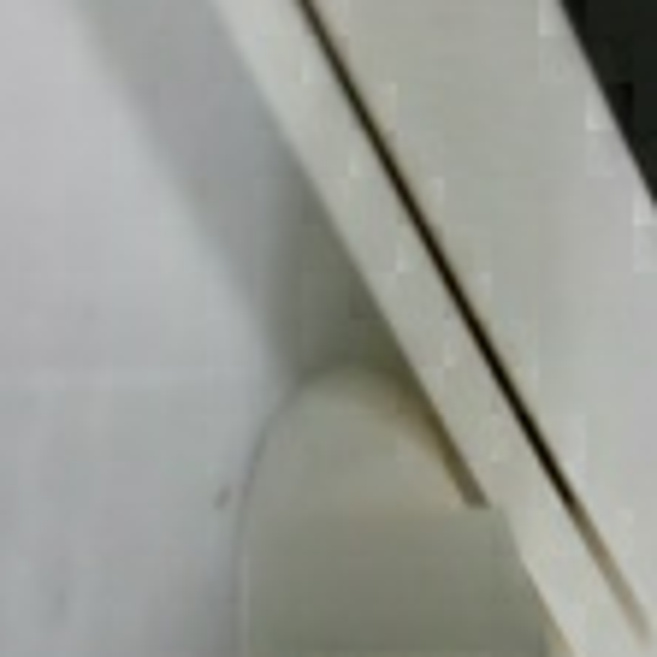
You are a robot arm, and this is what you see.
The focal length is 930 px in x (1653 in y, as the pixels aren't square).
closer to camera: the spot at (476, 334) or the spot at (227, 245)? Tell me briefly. The spot at (476, 334) is closer.
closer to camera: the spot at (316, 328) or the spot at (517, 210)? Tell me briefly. The spot at (517, 210) is closer.
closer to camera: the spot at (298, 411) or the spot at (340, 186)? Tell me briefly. The spot at (340, 186) is closer.
